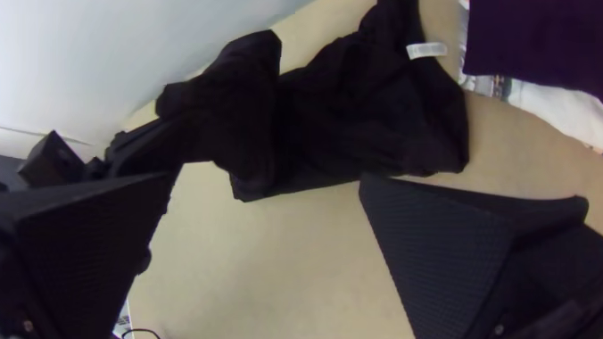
Tell me by how much the point at (184, 2) is farther from the camera than the white label @ (426, 51).
a. 47.5 cm b. 23.8 cm c. 11.9 cm
c
Which of these is closer to the viewer: the point at (96, 37) or the t-shirt @ (373, 113)?
a. the t-shirt @ (373, 113) b. the point at (96, 37)
a
Answer this for the image: the point at (291, 203) closer to the camera than the point at (195, 201)?
a. No b. Yes
b
I need to know which of the point at (528, 117) and the point at (55, 86) is farther from the camera.
a. the point at (55, 86) b. the point at (528, 117)
a
Please give distance of the point at (195, 201) from the white label @ (426, 51).
a. 102.0 cm b. 70.6 cm c. 48.9 cm
c
